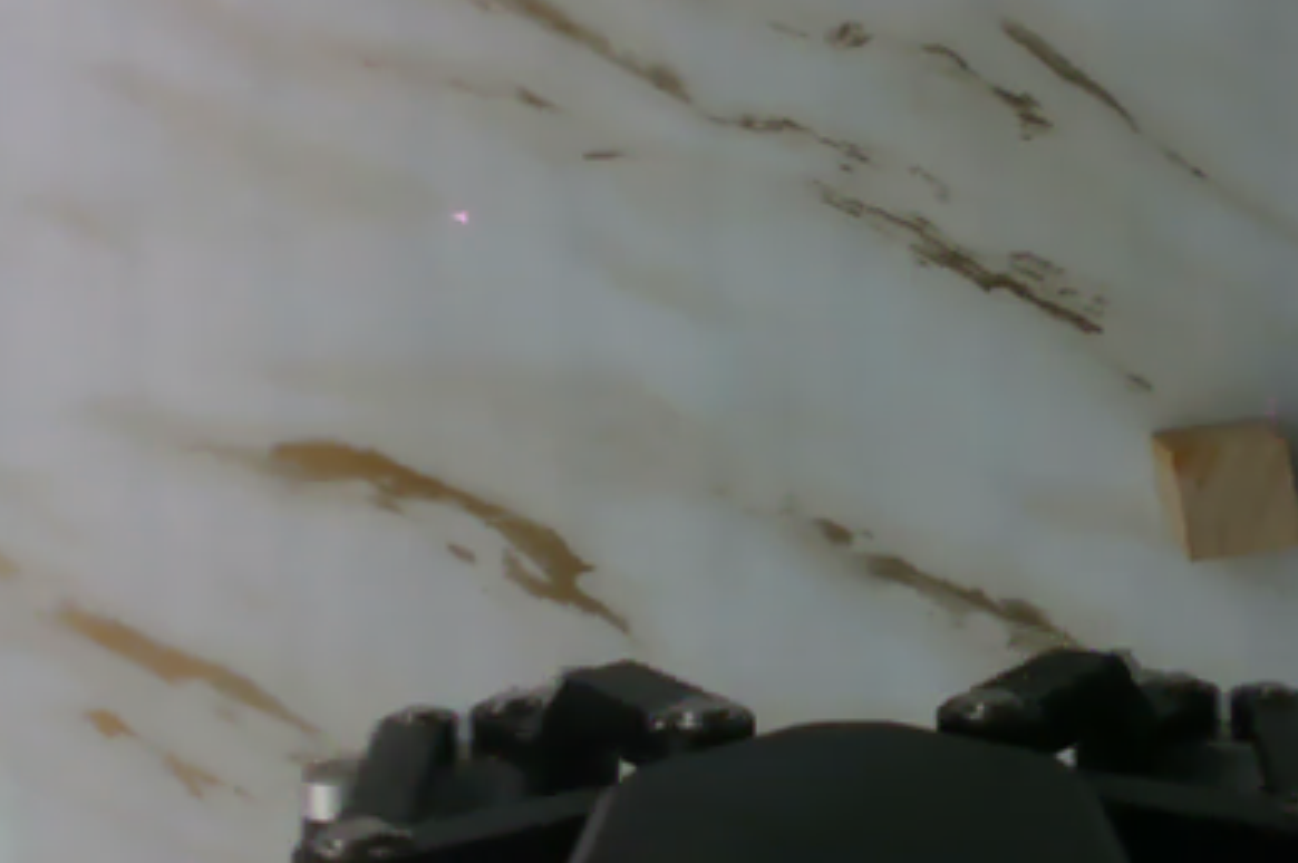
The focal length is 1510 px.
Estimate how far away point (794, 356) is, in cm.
42.1
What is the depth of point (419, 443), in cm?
41.9
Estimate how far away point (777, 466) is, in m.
0.421
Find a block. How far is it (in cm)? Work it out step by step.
Pixel: (1232, 493)
Edges: (1217, 424), (1239, 556)
Span in the image = sqrt((1239 - 1217)**2 + (556 - 424)**2) = 134 px
Real span ~ 3.5 cm
Distance from the camera = focal length * real span / span in the image = 1510 * 3.5 / 134 = 39.4 cm
